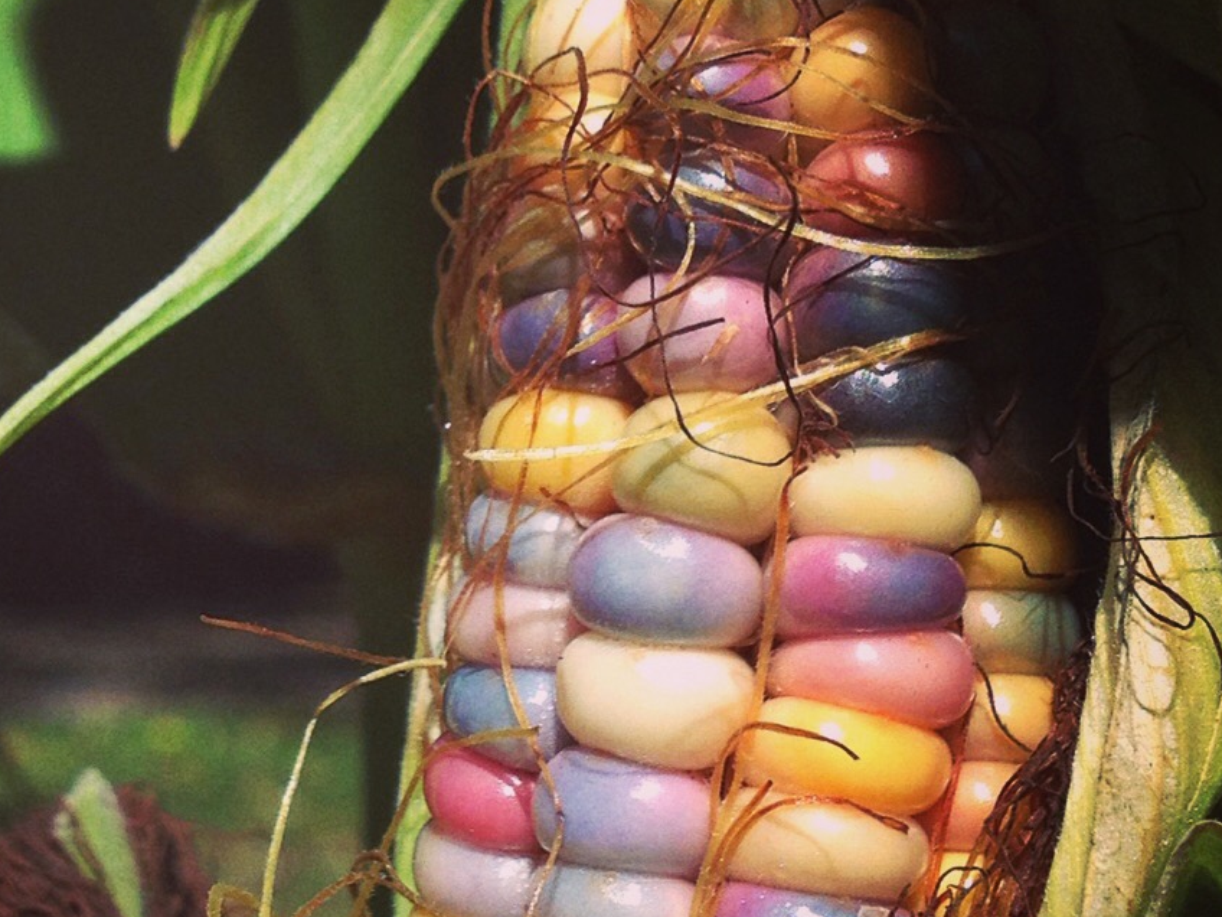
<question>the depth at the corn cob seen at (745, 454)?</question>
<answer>Along the camera's viewing axis, the corn cob seen at (745, 454) is 6.0 in out.</answer>
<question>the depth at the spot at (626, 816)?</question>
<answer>Along the camera's viewing axis, the spot at (626, 816) is 6.0 in out.</answer>
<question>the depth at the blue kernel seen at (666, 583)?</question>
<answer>Along the camera's viewing axis, the blue kernel seen at (666, 583) is 6.0 in out.</answer>
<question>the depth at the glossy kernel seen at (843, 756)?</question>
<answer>Along the camera's viewing axis, the glossy kernel seen at (843, 756) is 6.0 in out.</answer>
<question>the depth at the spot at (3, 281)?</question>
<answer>Along the camera's viewing axis, the spot at (3, 281) is 8.6 in out.</answer>
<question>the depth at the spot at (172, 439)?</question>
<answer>Along the camera's viewing axis, the spot at (172, 439) is 8.3 in out.</answer>
